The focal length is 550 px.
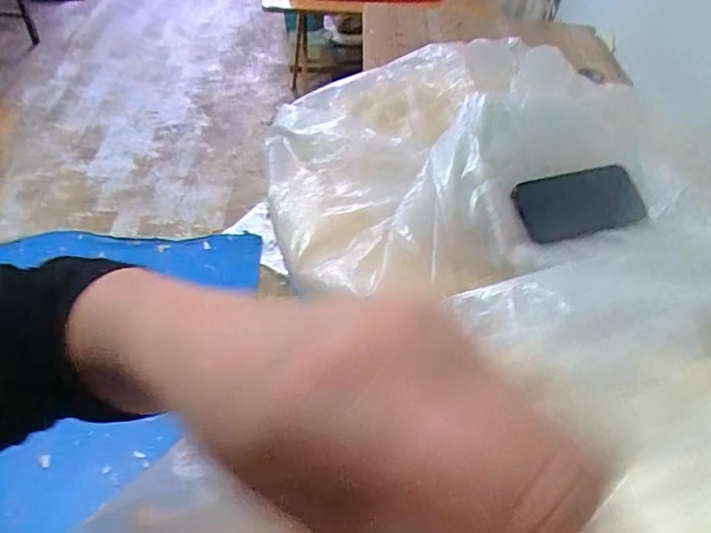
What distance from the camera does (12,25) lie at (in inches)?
83.85

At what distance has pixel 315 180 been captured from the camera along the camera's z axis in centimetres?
66.5

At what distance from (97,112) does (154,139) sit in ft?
0.920

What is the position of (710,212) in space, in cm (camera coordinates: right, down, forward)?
(38.7, -5.9, 59.6)

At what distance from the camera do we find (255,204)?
196.6cm

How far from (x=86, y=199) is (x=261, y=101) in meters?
0.836

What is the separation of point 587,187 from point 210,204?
1512 mm

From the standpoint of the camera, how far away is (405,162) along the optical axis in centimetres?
67.8

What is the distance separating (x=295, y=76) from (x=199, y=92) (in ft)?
1.487

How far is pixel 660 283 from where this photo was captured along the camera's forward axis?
1.371 feet

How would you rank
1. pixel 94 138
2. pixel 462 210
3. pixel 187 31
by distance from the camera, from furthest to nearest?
pixel 187 31 → pixel 94 138 → pixel 462 210

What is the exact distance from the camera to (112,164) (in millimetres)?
2107

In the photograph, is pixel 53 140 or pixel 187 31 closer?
pixel 53 140

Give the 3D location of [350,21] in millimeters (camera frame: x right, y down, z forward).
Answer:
(-23, -1218, 2718)

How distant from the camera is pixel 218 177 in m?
2.020

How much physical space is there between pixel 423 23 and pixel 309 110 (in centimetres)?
68.7

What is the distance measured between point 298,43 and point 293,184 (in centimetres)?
218.7

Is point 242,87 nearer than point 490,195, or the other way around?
point 490,195

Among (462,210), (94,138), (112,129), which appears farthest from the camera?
(112,129)

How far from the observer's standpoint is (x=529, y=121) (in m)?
0.655

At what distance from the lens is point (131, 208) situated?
75.06 inches

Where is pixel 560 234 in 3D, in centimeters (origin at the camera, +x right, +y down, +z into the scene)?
(22.4, -3.5, 59.9)

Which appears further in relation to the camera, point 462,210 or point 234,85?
point 234,85
